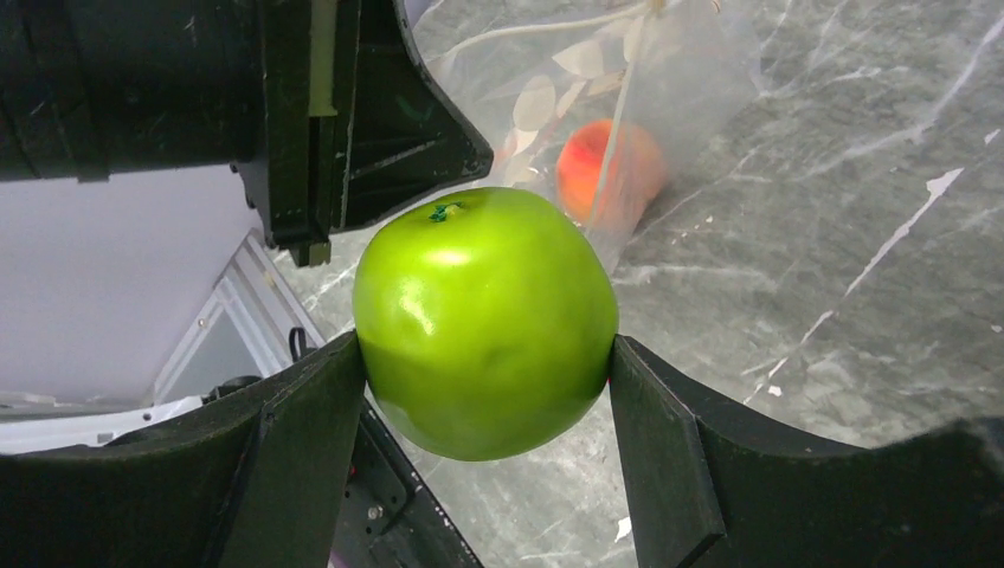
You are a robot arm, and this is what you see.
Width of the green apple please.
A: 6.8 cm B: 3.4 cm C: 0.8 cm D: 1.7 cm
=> A
